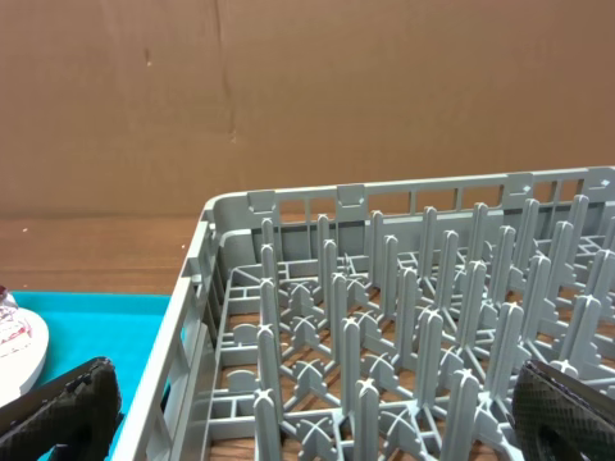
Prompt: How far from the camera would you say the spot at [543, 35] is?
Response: 20.2 in.

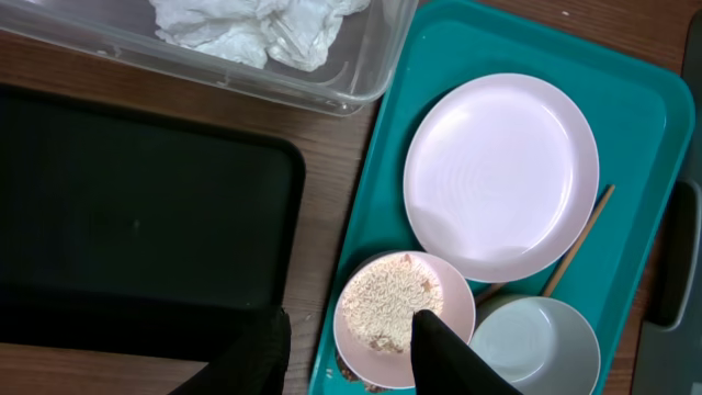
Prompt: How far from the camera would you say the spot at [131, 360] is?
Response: 12.3 in.

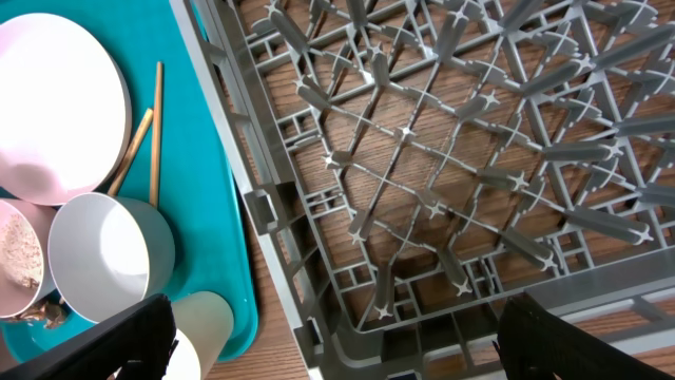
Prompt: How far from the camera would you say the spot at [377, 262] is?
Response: 12.3 in.

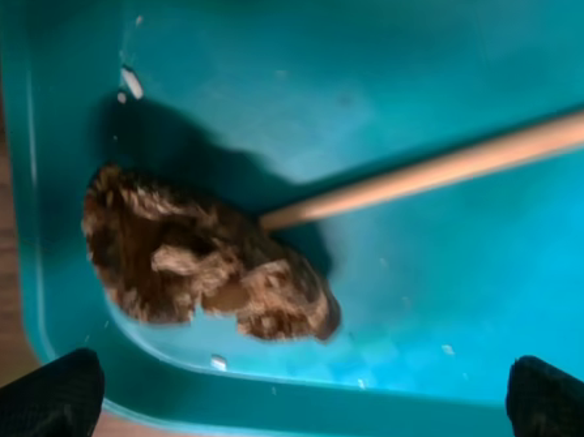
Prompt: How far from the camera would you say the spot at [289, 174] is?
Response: 4.2 in.

